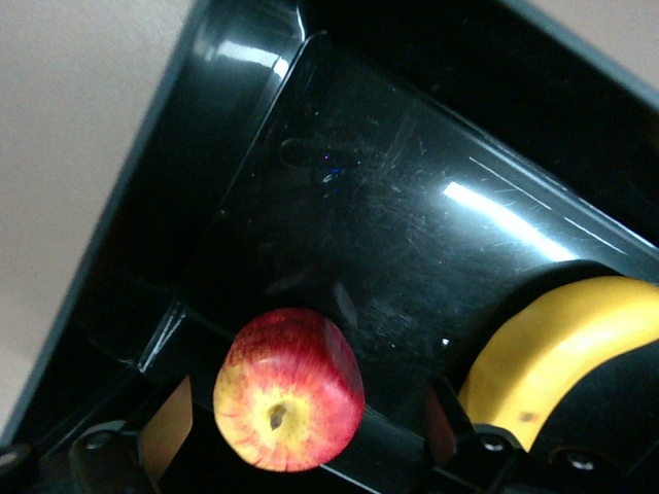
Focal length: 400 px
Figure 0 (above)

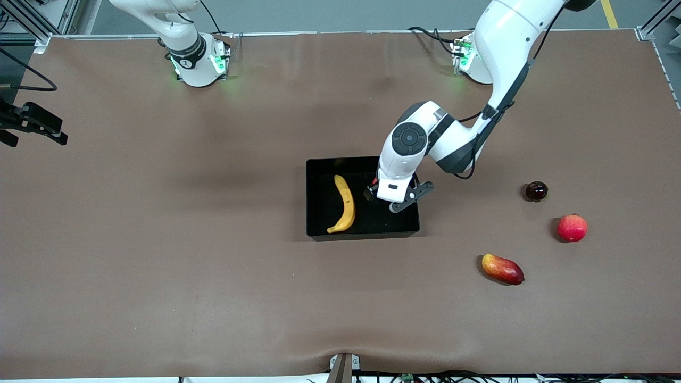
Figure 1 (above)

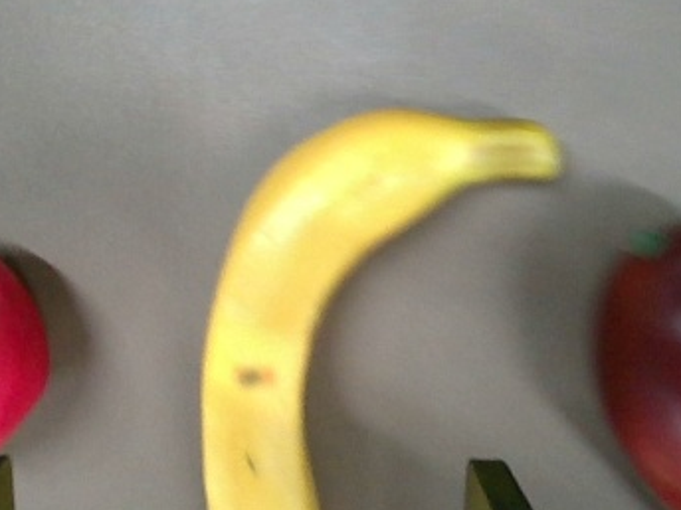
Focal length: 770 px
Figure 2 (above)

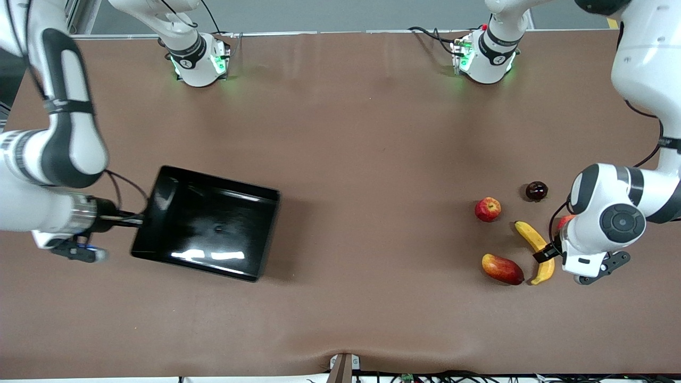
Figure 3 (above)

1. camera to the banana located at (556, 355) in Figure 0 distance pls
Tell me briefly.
Close to 19.0 cm.
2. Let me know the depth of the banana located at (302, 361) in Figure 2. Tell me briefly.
About 23.2 cm.
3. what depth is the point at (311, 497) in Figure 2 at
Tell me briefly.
24.4 cm or so.
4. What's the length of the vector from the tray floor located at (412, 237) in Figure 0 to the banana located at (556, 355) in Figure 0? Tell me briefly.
My estimate is 9.0 cm.
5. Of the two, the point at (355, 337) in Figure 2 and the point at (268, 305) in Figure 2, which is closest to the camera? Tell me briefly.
The point at (268, 305) in Figure 2, it seems.
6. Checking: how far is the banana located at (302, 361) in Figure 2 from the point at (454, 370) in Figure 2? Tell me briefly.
Around 5.5 cm.
